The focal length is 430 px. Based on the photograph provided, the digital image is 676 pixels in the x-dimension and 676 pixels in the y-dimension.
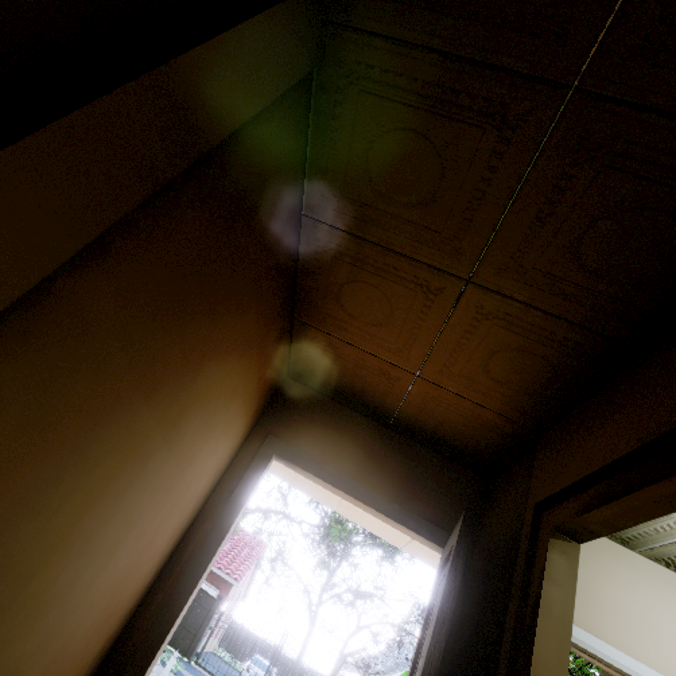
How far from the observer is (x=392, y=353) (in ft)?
10.1

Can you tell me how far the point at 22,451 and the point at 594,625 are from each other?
373cm

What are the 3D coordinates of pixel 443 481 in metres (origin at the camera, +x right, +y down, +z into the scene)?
(0.84, 1.14, 3.67)

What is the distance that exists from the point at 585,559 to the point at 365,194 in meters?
3.18

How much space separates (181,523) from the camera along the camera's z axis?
2.92 m

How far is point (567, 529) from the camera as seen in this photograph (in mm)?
2342

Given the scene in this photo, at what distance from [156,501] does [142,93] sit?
209 centimetres

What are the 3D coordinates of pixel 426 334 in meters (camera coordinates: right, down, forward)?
(0.54, -0.03, 2.77)

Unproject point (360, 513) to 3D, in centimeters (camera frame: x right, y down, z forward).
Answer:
(27, 230, 595)

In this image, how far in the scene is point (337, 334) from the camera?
3187 mm

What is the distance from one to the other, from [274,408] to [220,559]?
2696 cm

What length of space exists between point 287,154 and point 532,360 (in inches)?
69.1

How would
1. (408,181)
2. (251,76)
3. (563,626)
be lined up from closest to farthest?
1. (251,76)
2. (408,181)
3. (563,626)

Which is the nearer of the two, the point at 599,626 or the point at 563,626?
the point at 563,626

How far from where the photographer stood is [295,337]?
3.46 meters

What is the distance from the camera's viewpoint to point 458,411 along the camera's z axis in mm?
3233

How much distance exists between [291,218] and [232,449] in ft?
6.13

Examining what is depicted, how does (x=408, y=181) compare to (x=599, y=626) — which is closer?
(x=408, y=181)

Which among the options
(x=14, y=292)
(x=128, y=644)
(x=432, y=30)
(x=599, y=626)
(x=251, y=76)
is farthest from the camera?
(x=599, y=626)

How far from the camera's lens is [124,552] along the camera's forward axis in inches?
88.1

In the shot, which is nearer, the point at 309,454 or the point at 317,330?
the point at 317,330

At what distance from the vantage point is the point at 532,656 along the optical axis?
2.09 m

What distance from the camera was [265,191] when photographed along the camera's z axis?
6.25 feet
